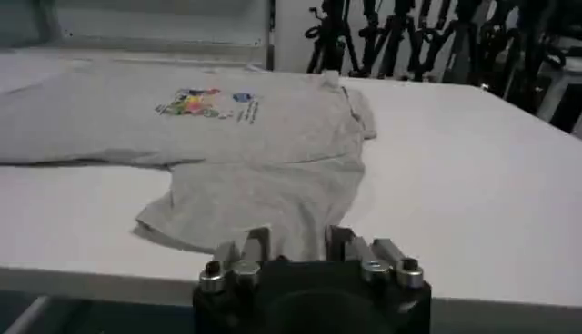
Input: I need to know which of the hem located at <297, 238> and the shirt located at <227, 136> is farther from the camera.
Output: My answer is the shirt.
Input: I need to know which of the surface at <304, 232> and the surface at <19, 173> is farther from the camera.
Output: My answer is the surface at <19, 173>.
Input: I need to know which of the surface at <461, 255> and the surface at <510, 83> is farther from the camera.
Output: My answer is the surface at <510, 83>.
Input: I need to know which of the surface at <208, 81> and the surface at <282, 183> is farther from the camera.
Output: My answer is the surface at <208, 81>.
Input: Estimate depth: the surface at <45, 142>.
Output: The camera is 34.0cm from the surface at <45, 142>.
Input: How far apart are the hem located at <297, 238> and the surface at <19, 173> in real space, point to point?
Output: Just about 28.3cm.
